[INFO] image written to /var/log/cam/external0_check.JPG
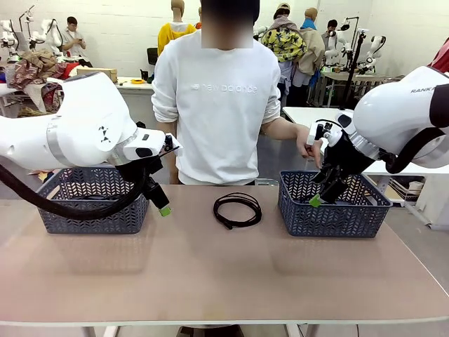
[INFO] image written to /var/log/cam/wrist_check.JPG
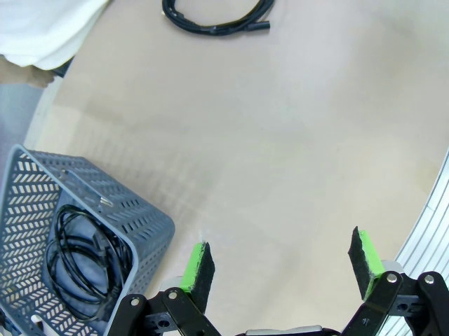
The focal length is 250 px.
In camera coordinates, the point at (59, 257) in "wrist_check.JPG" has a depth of 37 cm.
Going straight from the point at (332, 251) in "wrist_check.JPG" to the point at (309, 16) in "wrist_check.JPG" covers 32 cm.
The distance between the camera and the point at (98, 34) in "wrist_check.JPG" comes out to 35 cm.
